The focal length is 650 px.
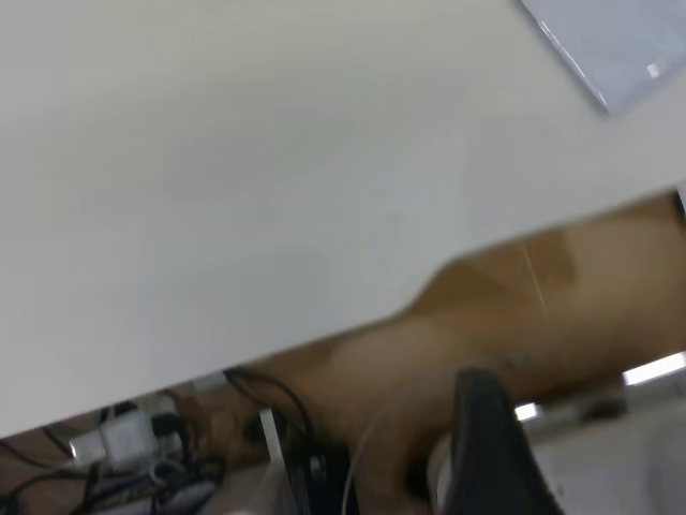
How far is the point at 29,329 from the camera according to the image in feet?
1.371

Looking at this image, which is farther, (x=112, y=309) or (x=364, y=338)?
(x=364, y=338)

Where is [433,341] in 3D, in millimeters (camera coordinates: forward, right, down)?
(1469, 187, 171)

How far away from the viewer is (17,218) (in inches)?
16.77

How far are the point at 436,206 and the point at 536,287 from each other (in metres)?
1.018

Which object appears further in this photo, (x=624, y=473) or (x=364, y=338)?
(x=364, y=338)

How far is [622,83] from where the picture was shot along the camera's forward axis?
453 millimetres

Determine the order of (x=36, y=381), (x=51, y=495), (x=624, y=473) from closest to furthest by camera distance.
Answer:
(x=36, y=381)
(x=624, y=473)
(x=51, y=495)

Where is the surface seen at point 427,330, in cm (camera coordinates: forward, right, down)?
(147.1, 17.2, 14.7)

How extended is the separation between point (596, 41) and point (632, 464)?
25.15 inches

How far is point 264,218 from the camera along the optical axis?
16.99 inches

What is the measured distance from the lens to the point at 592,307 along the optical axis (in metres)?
1.437

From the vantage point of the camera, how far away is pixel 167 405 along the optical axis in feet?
4.640

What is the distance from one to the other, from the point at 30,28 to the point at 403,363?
1.140 meters

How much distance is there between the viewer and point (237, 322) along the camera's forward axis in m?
0.423

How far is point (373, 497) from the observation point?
56.15 inches

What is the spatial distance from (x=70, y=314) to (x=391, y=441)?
1115mm

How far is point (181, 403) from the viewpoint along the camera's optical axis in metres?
1.429

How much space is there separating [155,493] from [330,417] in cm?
38.4

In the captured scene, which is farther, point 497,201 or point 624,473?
point 624,473

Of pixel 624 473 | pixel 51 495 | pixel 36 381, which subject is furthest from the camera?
pixel 51 495

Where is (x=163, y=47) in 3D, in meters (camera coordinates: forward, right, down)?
(0.442, -0.125, -0.146)

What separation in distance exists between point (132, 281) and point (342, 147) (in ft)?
0.533
